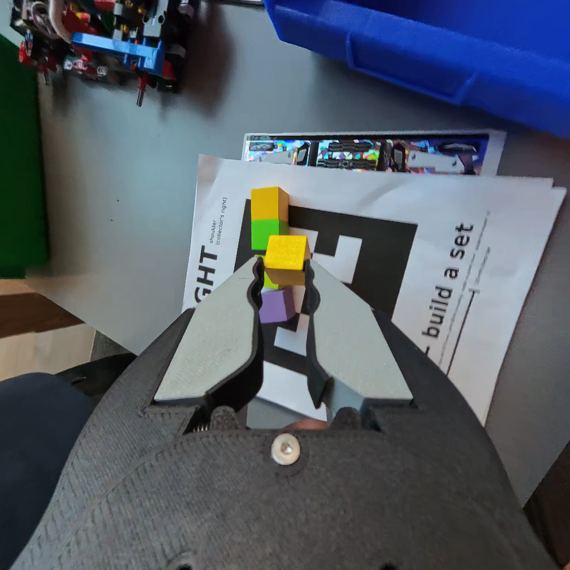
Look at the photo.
Who's closer to the camera, pixel 525,534 or pixel 509,142? Use a full sentence.
Comparing pixel 525,534 and pixel 509,142, the smaller distance from the camera belongs to pixel 525,534.

Please estimate how far pixel 509,142 lies from pixel 525,534. Report lengths in mm. Use a full sentence.
The distance separating pixel 509,142 and pixel 525,534 is roughly 216mm.

For pixel 545,519 and pixel 555,124, whose distance to the camera is larger? Use a full sentence.
For pixel 545,519 versus pixel 555,124, the deeper object is pixel 545,519.

Checking: how far is pixel 503,209 from my camera right now, in mm? Use a full sentence.
The estimated depth of pixel 503,209 from the camera is 165mm.

Say the depth of pixel 313,239. Report lengths in mm. Use a full sentence.
Seen from the camera, pixel 313,239 lies at a depth of 210mm.

How far is pixel 356,270 from me, looking through this camera, in mm? Use a full sentence.
Pixel 356,270 has a depth from the camera of 200mm.

